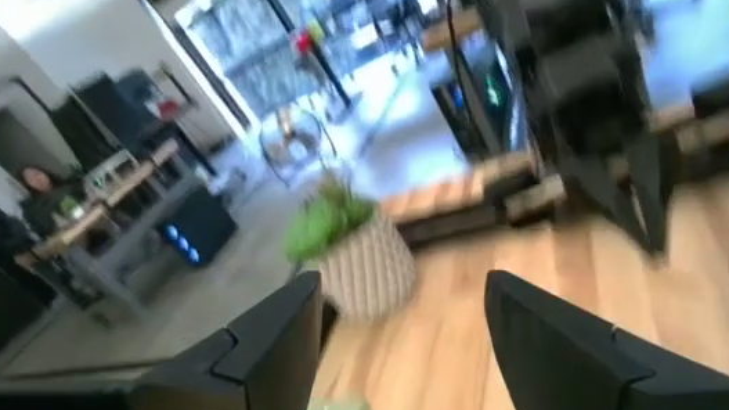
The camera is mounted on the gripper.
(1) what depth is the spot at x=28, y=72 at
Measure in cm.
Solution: About 412 centimetres.
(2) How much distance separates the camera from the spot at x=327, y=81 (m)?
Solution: About 4.86 metres.
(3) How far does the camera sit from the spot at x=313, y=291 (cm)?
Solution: The camera is 9 centimetres from the spot at x=313, y=291.
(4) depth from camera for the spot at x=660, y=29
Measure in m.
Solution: Roughly 2.63 metres from the viewpoint.
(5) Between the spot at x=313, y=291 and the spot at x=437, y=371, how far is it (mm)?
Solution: I get 446 millimetres.
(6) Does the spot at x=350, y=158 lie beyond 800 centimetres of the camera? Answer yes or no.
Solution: no
